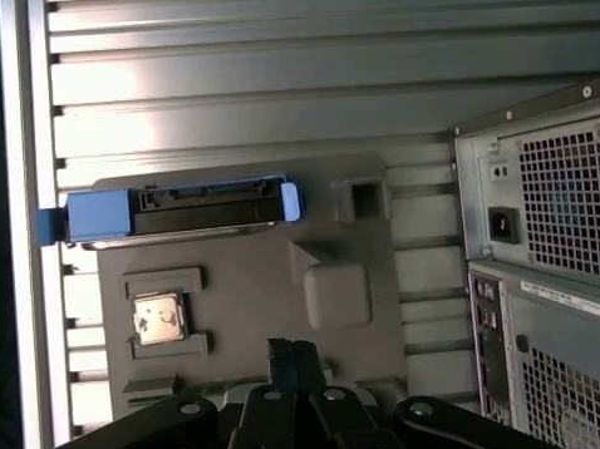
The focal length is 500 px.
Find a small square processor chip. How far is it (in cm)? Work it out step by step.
Location: (157, 319)
Edges: (135, 321), (186, 314)
Apparent size = √((186 − 135)² + (321 − 314)²) = 51 px
Real size ≈ 3.6 cm
Depth = focal length × real size ÷ apparent size = 500 × 3.6 ÷ 51 = 35.3 cm
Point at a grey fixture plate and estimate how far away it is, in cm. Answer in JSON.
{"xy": [256, 271], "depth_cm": 36.6}
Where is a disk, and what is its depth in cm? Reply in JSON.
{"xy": [175, 212], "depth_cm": 21.7}
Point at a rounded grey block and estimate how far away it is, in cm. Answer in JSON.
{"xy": [338, 297], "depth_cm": 22.8}
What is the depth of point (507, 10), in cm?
38.3
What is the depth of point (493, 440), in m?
0.092
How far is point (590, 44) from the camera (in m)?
0.384
